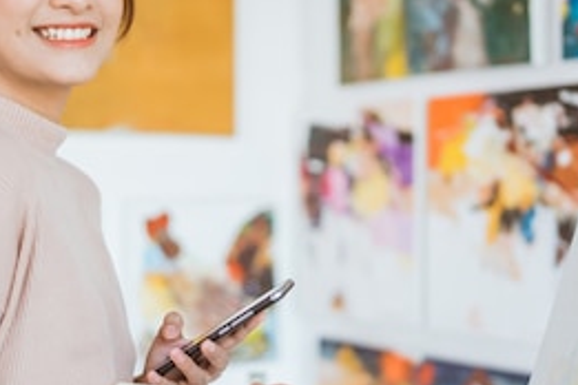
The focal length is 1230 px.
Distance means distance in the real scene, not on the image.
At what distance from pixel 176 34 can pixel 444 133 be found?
76 centimetres

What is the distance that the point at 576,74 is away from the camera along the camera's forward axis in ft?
7.60

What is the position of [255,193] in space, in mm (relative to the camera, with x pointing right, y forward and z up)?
(-85, 3150, -3)

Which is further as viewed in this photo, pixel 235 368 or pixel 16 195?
pixel 235 368

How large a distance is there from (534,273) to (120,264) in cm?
104

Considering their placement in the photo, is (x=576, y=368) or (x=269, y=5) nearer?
(x=576, y=368)

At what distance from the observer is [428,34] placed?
2734 mm

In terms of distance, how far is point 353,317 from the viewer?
298 centimetres

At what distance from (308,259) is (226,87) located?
0.49 meters

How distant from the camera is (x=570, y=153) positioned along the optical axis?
2.33m

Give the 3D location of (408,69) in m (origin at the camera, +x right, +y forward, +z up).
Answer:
(0.27, 2.80, 0.28)

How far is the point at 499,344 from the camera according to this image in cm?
255

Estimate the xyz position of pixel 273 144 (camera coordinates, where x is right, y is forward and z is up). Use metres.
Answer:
(-0.04, 3.17, 0.12)

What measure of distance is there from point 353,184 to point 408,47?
38cm

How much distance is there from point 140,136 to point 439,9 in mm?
794

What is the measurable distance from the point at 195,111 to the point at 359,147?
0.43 meters

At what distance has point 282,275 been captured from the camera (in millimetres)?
3191

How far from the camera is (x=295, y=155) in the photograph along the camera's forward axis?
125 inches

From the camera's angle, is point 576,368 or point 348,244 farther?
point 348,244

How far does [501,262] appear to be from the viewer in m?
2.52

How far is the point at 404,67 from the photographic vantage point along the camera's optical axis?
2.82 m
